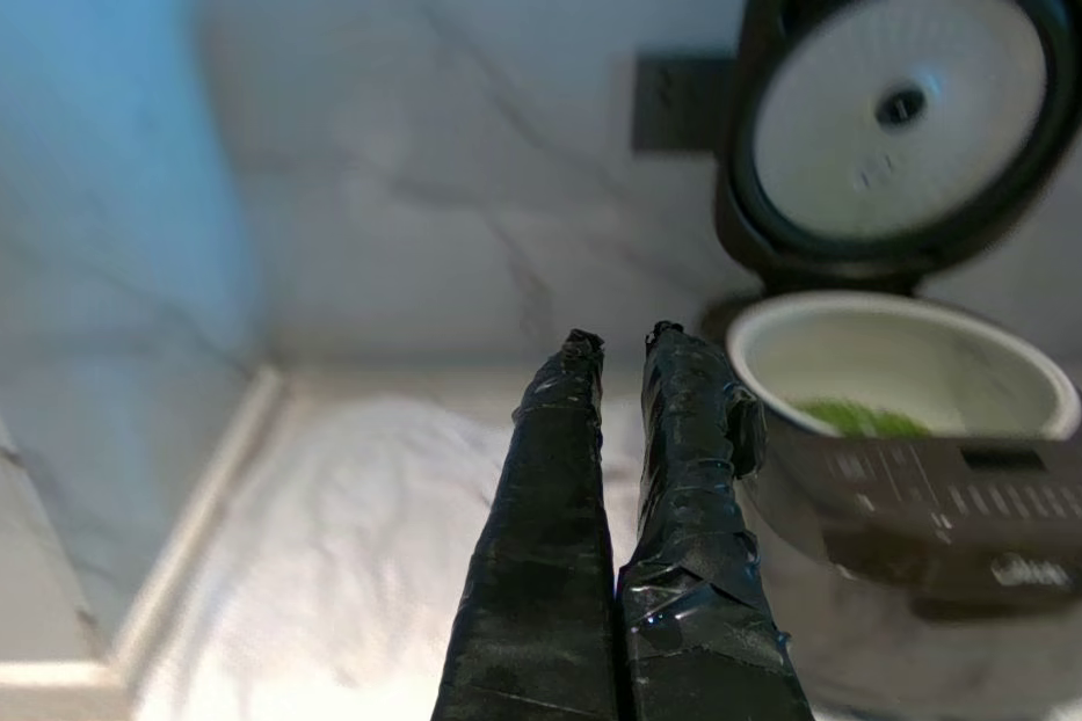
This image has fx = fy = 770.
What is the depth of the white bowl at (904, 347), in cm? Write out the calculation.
True size ≈ 9.8 cm
Opposite edges: (903, 414), (905, 299)
Size in the image = √((905 − 903)² + (414 − 299)²) = 115 px
Depth = focal length × true size / size in the image = 770 × 9.8 / 115 = 65.6 cm
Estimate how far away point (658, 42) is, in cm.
67.3
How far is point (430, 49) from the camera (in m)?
0.681
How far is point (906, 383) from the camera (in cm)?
65.5
